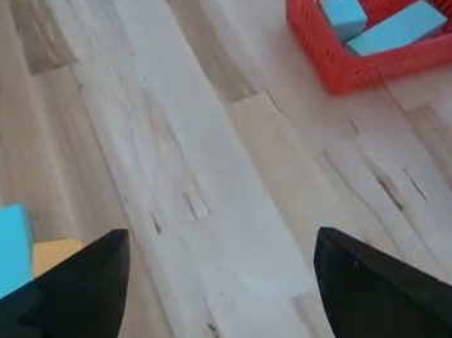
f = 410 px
To reach the light-blue cube at pixel (342, 8), the orange block at pixel (53, 251) would have to move horizontally in the image, toward the right.
The horizontal direction the light-blue block at pixel (416, 21) must move in the image to reach the light-blue cube at pixel (342, 8) is left.
The way the light-blue block at pixel (416, 21) must go, vertically in the frame, to land at the orange block at pixel (53, 251) is down.
Sliding the orange block at pixel (53, 251) over to the light-blue cube at pixel (342, 8) would move it in the image in this vertical direction: up.
